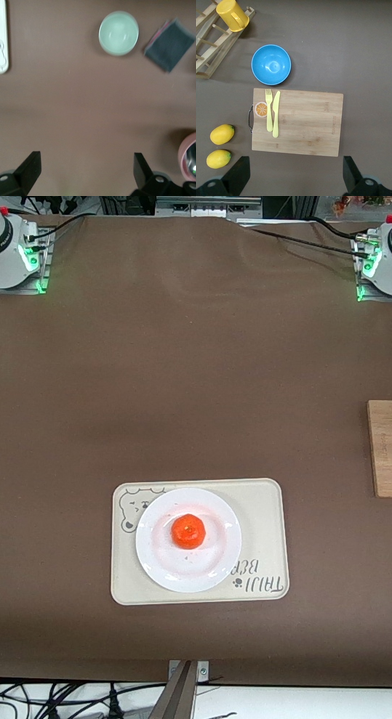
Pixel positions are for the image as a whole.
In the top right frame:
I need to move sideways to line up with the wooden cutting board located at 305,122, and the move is 5 mm right.
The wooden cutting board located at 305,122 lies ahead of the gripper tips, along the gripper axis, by 415 mm.
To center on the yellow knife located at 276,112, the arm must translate left.
